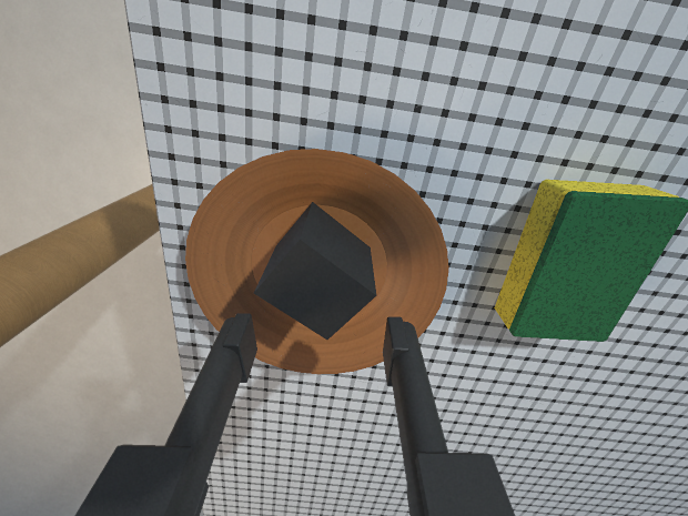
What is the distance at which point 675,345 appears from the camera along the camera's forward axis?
0.825 feet

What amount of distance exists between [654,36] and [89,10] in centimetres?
97.7

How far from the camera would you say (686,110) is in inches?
6.71

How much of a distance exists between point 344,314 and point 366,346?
0.083 metres

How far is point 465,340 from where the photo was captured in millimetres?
252

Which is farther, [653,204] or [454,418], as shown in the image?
[454,418]

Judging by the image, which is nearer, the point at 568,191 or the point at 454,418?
the point at 568,191

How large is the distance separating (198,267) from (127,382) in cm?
140.2

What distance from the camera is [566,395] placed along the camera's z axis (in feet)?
0.925

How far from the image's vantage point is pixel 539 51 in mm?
159

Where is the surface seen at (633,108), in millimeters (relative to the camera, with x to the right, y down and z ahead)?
(158, -82, 170)

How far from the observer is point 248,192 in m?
0.179

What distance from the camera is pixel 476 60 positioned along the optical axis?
0.161 meters

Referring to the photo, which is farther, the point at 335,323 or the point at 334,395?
the point at 334,395

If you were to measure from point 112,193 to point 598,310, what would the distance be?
107.7cm

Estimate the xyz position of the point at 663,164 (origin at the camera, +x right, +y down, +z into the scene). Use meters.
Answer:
(0.188, -0.055, 0.184)

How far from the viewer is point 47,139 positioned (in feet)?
2.611

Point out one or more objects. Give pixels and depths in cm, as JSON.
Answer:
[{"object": "block", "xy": [319, 273], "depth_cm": 15.2}, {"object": "sponge", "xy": [585, 258], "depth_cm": 17.9}, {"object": "plate", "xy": [267, 214], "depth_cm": 19.6}]
